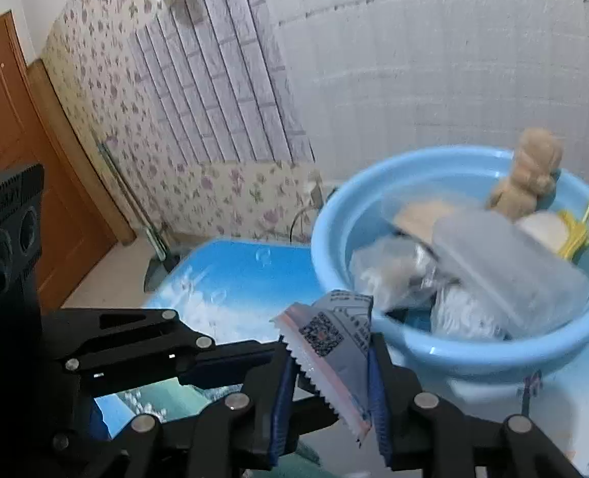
Please tell me the depth of the tan plush toy at (530, 169) as seen from the camera. Measure in cm. -> roughly 21.4 cm
Give the 3D distance separating point (214, 92) and the tan plush toy at (530, 169). Measure in cm. -> roughly 89.9 cm
Find the depth of the light blue basin at (479, 354). Measure in cm. -> roughly 12.4 cm
I'd like the distance from the camera to point (363, 338). Measure in cm. -> roughly 10.2 cm
The snack packet at (335, 349) is how far from the light blue basin at (479, 354) (cm)? -> roughly 8.2 cm
Depth estimate for point (295, 172), please. Measure in cm. -> roughly 94.0 cm
